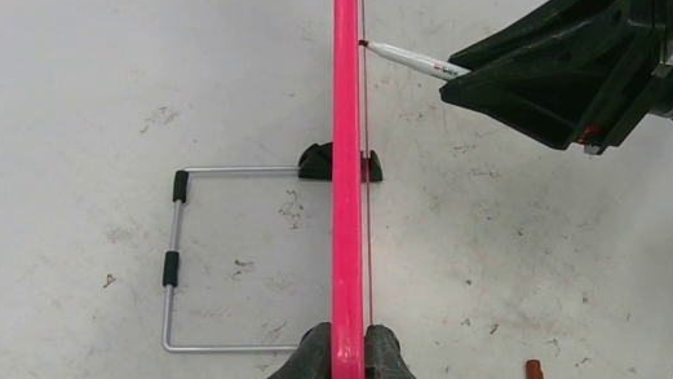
[request] what's the forward distance to the marker at column 426, row 65 from the fingertips along the gripper's axis
Report lengths in cm.
[reply] 21.4 cm
[request] Figure out whether the marker at column 426, row 65 lies left or right of the hand.
[reply] right
